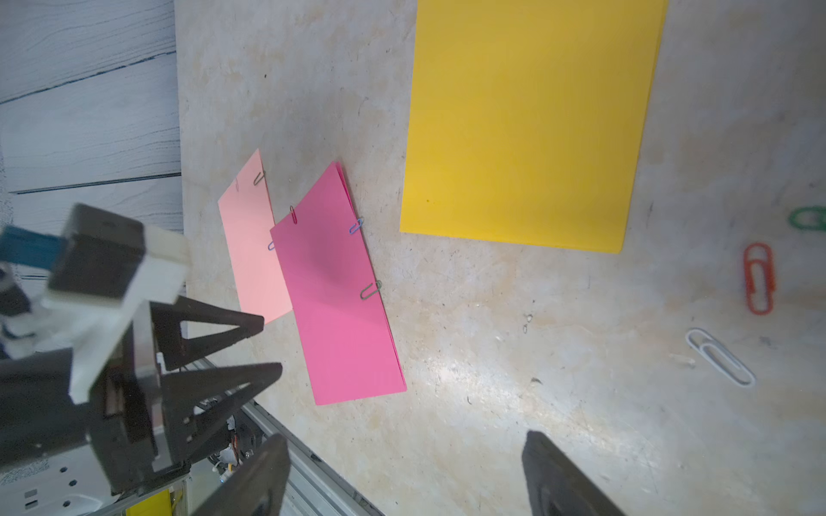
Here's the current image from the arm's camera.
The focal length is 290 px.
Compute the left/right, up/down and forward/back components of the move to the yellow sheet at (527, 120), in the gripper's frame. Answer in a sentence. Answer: The TCP reaches the yellow sheet at (527, 120) after a tool-frame translation of 6.8 cm right, 8.7 cm up and 12.7 cm forward.
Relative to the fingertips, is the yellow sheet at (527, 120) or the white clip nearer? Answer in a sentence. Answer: Looking at the yellow sheet and the white clip, the one closer to the robot's fingers is the white clip.
